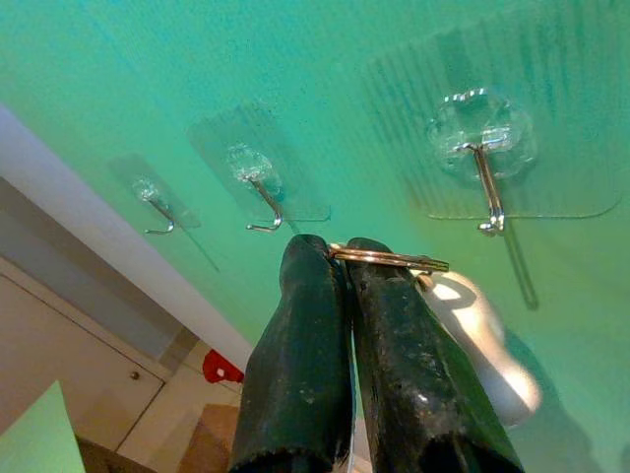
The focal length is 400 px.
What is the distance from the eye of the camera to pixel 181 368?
1.017 m

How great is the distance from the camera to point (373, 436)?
6.3cm

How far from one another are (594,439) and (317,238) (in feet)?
0.645

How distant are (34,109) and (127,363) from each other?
86.4 cm

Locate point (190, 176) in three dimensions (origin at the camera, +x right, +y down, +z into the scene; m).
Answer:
(-0.066, -0.029, 0.211)

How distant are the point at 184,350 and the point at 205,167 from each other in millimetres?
955

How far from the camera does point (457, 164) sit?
12.1 cm

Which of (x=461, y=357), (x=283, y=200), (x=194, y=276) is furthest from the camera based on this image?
(x=194, y=276)

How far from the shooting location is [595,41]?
0.273 ft

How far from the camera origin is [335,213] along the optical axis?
171mm

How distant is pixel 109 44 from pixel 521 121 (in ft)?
0.510

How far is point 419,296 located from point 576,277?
0.280 ft

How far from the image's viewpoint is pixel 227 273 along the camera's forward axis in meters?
0.300

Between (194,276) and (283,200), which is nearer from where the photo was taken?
(283,200)

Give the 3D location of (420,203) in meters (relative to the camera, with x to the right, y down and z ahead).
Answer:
(0.038, -0.010, 0.141)

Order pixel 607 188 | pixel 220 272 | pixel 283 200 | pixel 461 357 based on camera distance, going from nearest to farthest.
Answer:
1. pixel 461 357
2. pixel 607 188
3. pixel 283 200
4. pixel 220 272

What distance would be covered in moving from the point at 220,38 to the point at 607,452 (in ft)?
0.847

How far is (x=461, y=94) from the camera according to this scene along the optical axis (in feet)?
0.344

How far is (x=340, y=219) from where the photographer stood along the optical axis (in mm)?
172

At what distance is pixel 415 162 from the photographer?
0.423 ft

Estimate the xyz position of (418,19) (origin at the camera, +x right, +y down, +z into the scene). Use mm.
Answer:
(25, -52, 97)

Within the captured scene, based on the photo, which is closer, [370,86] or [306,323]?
[306,323]

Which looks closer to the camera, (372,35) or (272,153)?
(372,35)
